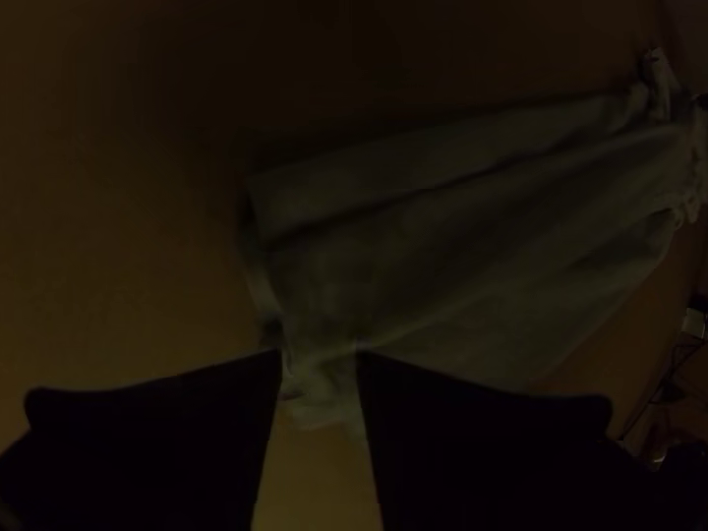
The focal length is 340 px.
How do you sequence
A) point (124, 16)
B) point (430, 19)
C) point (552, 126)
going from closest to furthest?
point (124, 16)
point (430, 19)
point (552, 126)

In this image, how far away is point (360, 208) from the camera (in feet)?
0.444

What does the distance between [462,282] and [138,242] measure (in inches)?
5.74

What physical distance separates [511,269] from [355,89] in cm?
11.8

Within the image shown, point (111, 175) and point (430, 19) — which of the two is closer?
point (111, 175)

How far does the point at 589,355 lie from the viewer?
0.803 ft

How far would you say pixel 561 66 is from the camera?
183mm

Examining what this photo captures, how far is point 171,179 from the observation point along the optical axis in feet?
0.399

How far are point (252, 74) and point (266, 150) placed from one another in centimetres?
3.6

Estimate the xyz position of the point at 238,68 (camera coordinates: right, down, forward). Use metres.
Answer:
(-0.047, -0.085, 0.122)

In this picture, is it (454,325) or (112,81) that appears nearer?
(112,81)

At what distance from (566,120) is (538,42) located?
0.193 feet

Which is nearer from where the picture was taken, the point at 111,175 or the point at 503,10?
the point at 111,175

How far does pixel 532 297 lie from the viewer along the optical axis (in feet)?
0.582

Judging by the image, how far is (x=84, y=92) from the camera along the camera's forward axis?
9.8 cm

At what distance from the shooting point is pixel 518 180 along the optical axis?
0.159 meters

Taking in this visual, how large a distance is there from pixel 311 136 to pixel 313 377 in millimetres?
104

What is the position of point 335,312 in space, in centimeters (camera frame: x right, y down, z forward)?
(-0.7, 1.9, 13.9)

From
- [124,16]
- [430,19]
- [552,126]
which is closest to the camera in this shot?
[124,16]

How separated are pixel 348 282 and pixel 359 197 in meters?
0.035

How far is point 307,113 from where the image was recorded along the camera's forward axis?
0.135m

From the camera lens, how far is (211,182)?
0.419 ft

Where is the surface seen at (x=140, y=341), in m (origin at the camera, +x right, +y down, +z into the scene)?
(-0.094, 0.034, 0.127)
